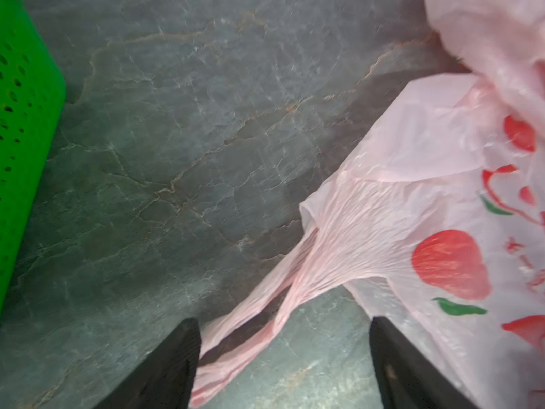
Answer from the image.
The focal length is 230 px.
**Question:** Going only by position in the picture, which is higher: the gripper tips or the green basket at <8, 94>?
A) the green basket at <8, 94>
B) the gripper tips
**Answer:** A

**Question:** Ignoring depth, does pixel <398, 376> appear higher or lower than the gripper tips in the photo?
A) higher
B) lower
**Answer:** B

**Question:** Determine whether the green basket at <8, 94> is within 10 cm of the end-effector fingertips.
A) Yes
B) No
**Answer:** B

